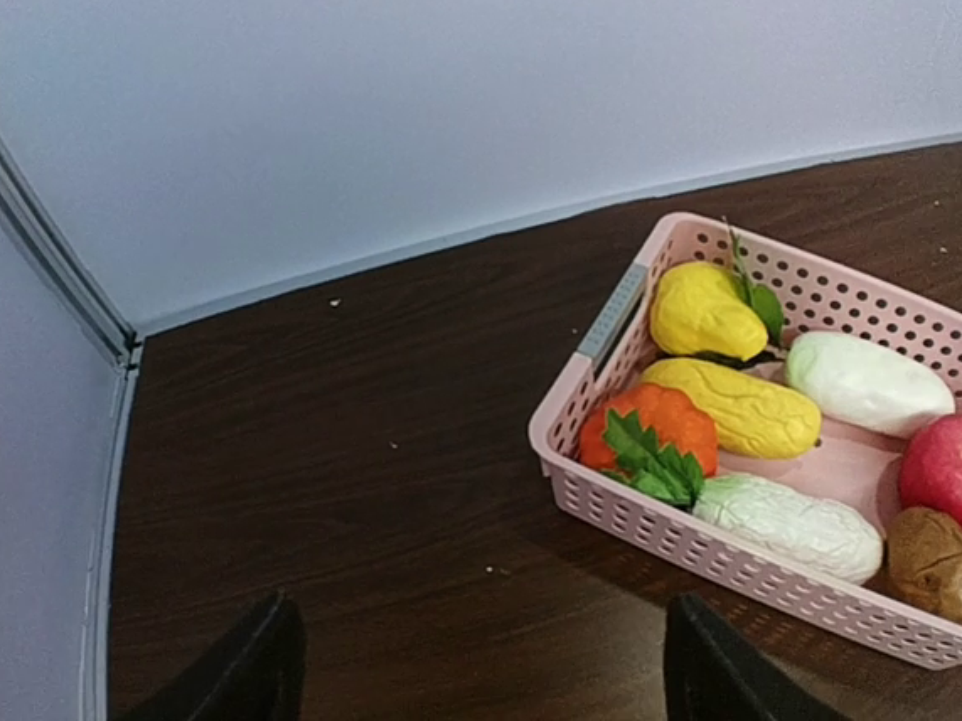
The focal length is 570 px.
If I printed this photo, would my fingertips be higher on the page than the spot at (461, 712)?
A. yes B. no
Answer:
A
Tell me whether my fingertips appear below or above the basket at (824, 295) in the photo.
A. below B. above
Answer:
A
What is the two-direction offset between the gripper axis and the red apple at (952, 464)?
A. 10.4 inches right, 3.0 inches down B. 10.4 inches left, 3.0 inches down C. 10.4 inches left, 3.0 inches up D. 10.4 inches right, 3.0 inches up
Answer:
A
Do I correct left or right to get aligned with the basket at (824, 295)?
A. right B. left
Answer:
A
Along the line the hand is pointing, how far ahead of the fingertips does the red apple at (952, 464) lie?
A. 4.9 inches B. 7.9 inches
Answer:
A
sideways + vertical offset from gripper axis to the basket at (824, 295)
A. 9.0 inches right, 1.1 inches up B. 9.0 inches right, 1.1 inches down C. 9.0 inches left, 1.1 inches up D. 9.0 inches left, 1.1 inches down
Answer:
B
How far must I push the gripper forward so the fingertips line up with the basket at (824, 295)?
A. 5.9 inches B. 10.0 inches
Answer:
B
